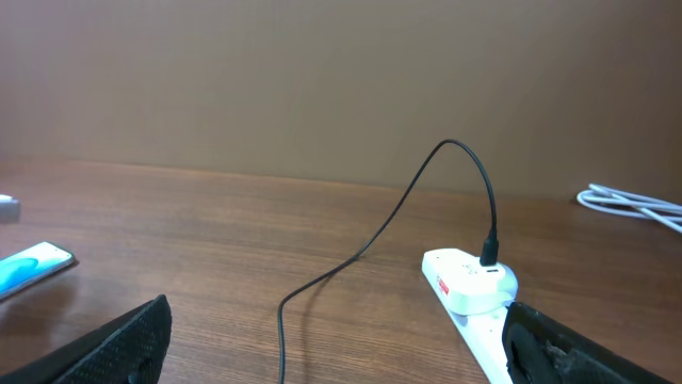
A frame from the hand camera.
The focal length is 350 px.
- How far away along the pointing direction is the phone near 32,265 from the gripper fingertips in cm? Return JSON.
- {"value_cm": 22.6}
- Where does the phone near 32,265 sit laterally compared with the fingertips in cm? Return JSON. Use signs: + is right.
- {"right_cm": -32.8}
